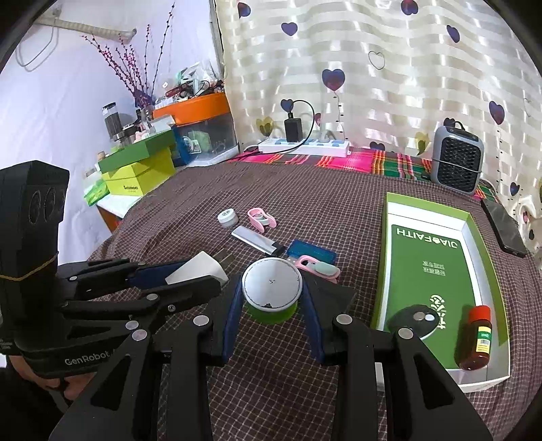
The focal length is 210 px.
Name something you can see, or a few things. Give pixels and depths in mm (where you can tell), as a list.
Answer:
- round white-lidded green container [272,288]: 109 mm
- black disc [415,321]: 126 mm
- red-capped bottle [477,338]
- green box [437,271]: 179 mm

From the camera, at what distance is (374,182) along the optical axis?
360 millimetres

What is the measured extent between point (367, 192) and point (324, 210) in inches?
3.86

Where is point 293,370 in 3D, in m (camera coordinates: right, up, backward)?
(0.019, -0.114, -0.137)

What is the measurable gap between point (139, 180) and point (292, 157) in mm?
418

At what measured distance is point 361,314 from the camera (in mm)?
167

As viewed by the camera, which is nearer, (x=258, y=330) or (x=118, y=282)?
(x=118, y=282)

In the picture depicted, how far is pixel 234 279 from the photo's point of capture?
0.359ft

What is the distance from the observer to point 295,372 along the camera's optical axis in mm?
136

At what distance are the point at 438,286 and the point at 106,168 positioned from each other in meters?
0.80

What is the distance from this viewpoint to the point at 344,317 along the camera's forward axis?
0.08m

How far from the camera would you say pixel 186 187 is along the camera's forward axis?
0.46 m

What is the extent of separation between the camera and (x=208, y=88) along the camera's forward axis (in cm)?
53.0

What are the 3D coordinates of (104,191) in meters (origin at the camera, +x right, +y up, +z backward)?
(-0.629, 0.137, -0.599)

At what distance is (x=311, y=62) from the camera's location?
440 millimetres

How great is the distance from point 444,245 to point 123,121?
4.287 feet

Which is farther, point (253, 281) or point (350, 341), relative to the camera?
point (253, 281)

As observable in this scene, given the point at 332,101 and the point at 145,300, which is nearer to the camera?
the point at 145,300
